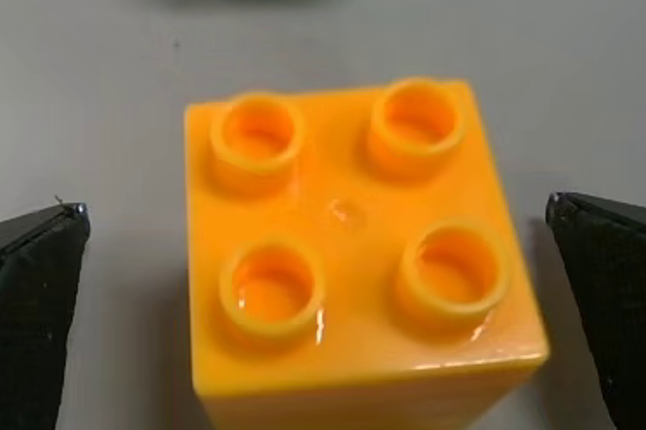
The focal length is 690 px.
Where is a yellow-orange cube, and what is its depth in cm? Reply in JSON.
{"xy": [355, 264], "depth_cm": 7.5}
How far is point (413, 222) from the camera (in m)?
0.08
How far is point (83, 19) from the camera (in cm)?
13.5
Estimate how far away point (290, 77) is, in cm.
12.4
